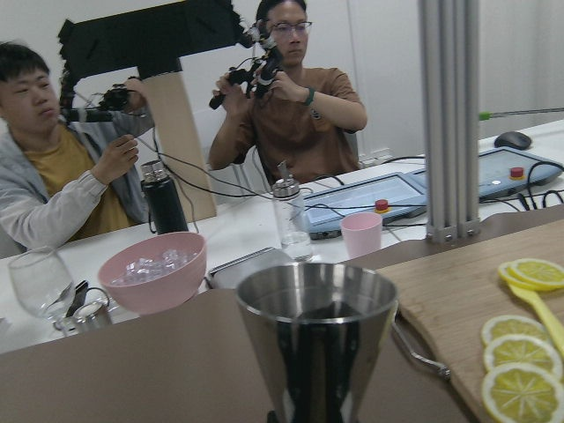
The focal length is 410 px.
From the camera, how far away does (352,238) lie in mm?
717

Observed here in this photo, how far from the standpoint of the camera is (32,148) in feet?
4.16

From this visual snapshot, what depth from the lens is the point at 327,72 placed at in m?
1.51

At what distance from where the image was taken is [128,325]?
53.6 cm

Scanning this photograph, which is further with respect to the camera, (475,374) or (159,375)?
(159,375)

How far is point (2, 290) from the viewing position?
0.97 meters

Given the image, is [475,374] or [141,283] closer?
[475,374]

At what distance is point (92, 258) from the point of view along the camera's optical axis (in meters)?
1.03

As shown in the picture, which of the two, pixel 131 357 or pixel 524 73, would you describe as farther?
pixel 524 73

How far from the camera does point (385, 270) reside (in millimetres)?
506

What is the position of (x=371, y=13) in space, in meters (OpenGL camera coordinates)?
(0.493, 1.110, -2.269)

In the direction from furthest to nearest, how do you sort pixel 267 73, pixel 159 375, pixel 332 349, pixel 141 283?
pixel 267 73
pixel 141 283
pixel 159 375
pixel 332 349

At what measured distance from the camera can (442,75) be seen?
0.48 metres

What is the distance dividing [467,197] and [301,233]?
32.2cm

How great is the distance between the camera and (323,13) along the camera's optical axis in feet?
7.29

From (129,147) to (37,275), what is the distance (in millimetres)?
649

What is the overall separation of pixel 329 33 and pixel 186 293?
1.97 meters

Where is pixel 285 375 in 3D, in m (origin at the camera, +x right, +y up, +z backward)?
(0.001, -0.061, -0.154)

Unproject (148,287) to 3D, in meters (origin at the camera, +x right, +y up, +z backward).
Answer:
(-0.213, -0.118, -0.653)

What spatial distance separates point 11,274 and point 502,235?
2.222 ft

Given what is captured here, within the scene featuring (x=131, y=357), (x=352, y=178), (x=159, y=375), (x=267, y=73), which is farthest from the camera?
(x=352, y=178)

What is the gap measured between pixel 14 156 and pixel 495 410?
139.0cm

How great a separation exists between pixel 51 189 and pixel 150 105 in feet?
1.70
